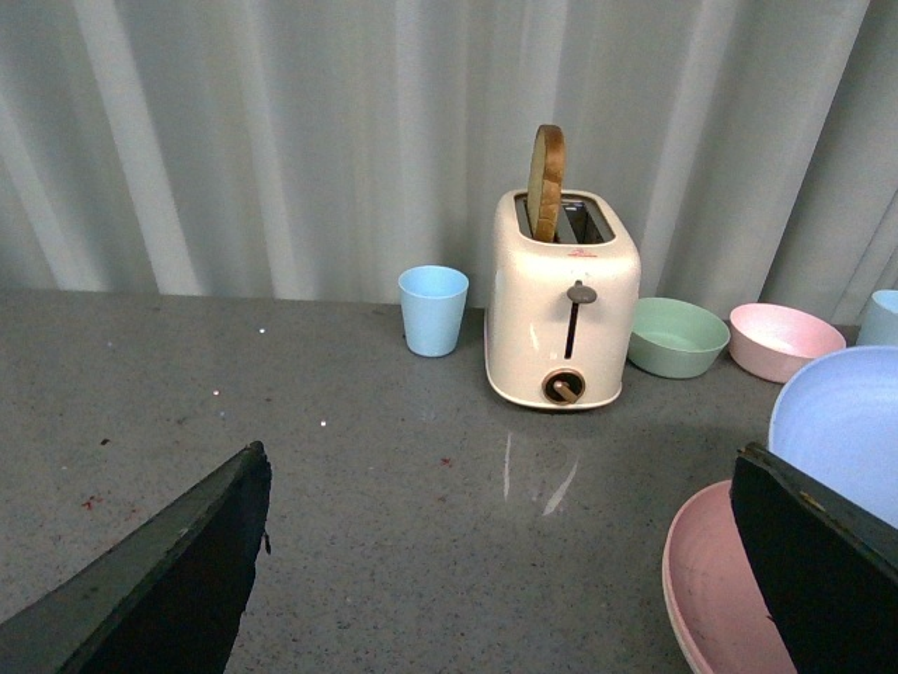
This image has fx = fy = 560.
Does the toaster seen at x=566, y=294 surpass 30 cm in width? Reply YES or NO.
NO
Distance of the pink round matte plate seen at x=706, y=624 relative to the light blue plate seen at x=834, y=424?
I get 15.3 cm.
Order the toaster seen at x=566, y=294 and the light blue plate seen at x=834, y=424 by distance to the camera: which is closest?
The closer one is the light blue plate.
